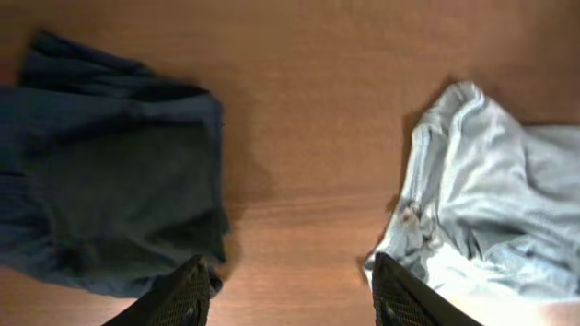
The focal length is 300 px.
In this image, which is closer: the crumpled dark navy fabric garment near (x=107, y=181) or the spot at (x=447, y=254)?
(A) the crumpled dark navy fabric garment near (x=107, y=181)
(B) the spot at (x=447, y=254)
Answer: A
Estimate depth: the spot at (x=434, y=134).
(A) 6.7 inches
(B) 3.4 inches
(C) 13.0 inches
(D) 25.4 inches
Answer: C
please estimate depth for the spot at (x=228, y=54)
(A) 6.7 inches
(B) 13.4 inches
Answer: B
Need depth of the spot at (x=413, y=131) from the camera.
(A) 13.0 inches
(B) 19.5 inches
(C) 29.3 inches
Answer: A
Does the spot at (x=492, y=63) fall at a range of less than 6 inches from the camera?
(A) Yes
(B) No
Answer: B
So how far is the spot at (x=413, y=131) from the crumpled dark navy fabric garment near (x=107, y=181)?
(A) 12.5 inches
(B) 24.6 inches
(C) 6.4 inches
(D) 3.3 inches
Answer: A
